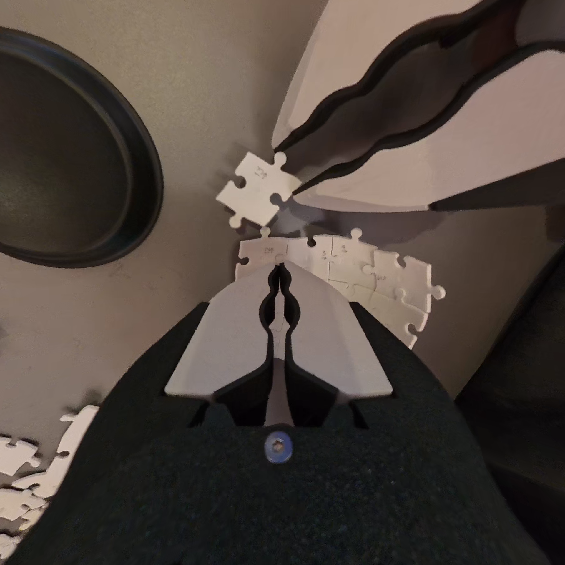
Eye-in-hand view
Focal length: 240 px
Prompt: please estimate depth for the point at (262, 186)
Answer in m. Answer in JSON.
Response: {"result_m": 0.117}

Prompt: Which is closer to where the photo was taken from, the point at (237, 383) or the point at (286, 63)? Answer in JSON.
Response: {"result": "point at (237, 383)"}

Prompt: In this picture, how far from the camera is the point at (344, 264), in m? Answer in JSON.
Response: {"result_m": 0.136}

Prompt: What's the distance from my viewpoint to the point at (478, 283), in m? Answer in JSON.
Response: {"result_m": 0.196}

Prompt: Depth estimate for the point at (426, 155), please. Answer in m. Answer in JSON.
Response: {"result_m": 0.073}

